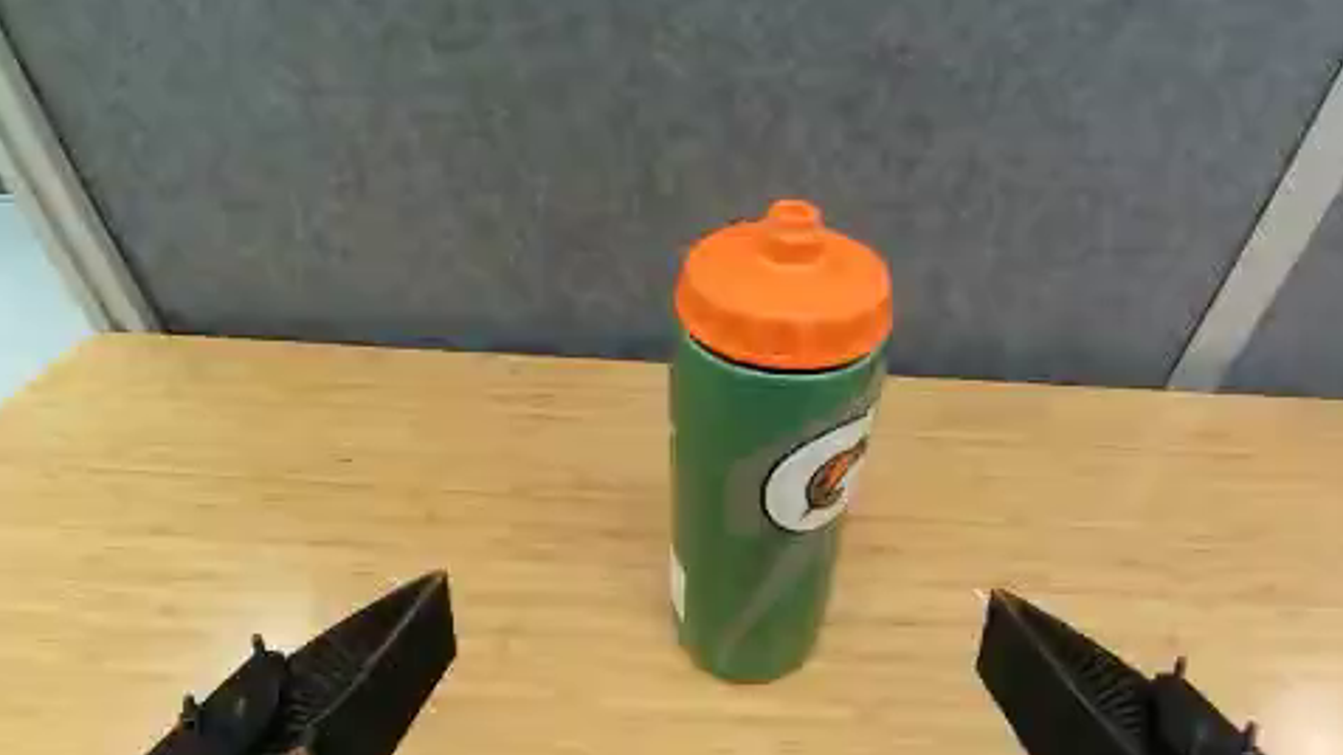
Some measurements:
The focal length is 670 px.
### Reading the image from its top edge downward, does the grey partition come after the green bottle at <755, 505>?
no

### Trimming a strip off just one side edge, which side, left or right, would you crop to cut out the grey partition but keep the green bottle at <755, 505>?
left

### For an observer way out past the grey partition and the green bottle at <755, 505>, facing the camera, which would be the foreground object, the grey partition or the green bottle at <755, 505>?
the grey partition

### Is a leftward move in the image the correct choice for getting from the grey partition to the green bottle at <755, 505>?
no

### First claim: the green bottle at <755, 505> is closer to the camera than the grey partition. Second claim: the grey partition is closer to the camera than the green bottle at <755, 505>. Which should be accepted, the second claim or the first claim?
the first claim

